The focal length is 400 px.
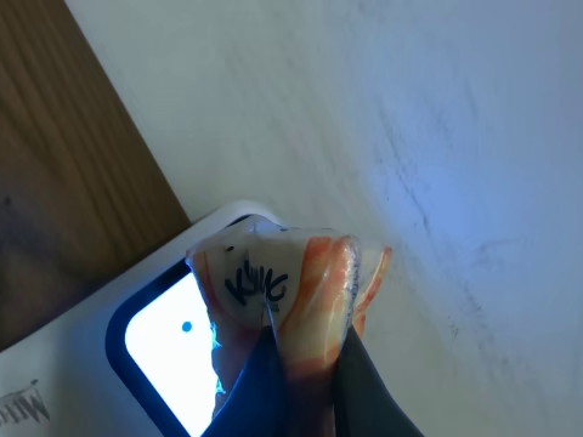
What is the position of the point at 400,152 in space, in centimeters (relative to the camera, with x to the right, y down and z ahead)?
(5.5, -3.4, 20.0)

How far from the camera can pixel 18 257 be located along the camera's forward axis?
17.5 cm

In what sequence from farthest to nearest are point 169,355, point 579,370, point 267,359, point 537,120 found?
1. point 579,370
2. point 537,120
3. point 169,355
4. point 267,359

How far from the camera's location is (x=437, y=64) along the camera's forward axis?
18.0 cm

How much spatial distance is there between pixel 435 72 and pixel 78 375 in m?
0.187

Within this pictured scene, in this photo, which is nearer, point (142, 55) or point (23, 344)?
point (23, 344)

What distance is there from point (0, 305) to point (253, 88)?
0.514 feet

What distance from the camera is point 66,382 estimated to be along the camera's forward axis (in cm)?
12.3

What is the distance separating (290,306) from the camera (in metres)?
0.085

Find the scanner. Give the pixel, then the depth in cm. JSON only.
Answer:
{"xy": [151, 353], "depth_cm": 14.1}

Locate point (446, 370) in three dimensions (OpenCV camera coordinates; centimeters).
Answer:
(9.3, 9.1, 23.4)

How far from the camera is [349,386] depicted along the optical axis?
2.61 inches

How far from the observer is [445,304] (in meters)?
0.219

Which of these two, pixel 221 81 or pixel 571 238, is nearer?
pixel 571 238

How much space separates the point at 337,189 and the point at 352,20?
8.6 cm

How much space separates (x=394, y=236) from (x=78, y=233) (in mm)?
165

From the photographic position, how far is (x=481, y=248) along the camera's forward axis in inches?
7.90

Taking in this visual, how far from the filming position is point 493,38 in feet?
0.554
